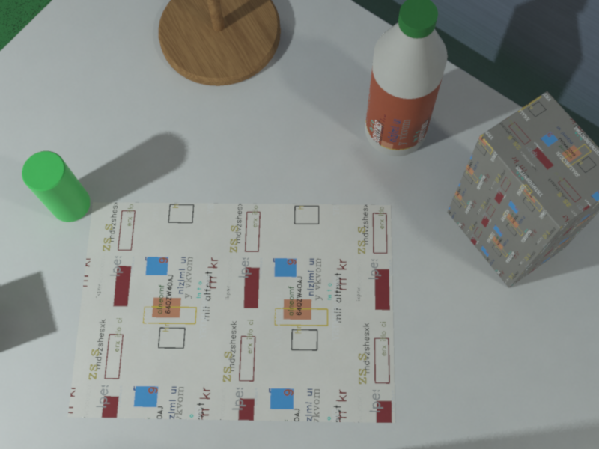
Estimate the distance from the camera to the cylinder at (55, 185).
70.3cm.
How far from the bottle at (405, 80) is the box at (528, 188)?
14.1cm.
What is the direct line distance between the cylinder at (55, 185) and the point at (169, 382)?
20.6cm.
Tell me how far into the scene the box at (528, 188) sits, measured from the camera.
59.7cm.
